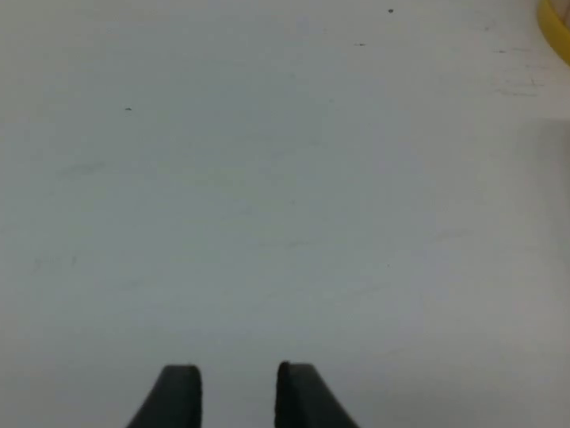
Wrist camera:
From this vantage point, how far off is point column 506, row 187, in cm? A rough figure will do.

34 centimeters

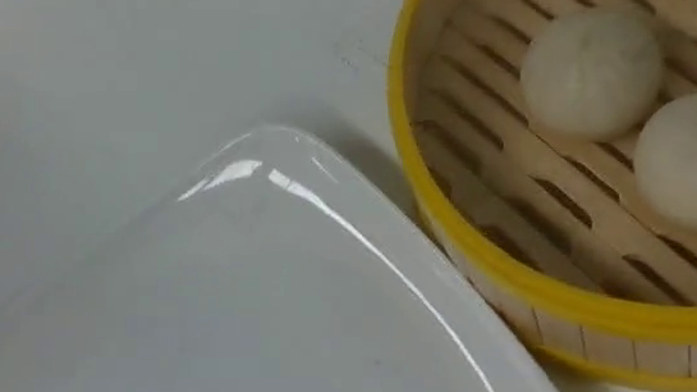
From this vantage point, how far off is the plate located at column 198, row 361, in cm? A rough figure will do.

48 centimeters

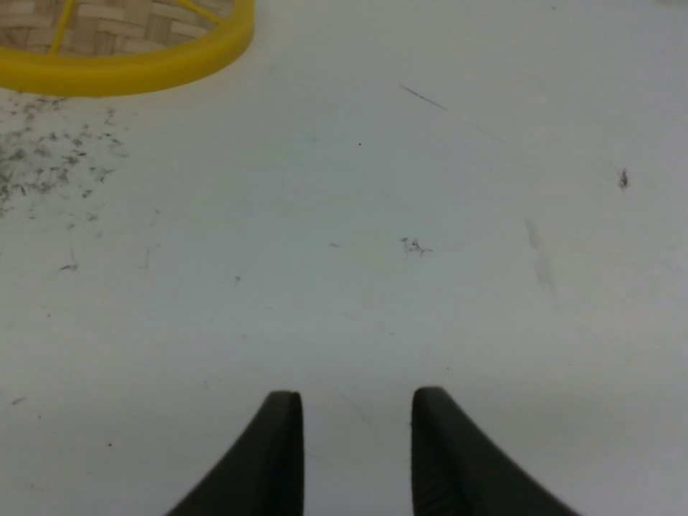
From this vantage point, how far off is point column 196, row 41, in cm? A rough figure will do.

41 centimeters

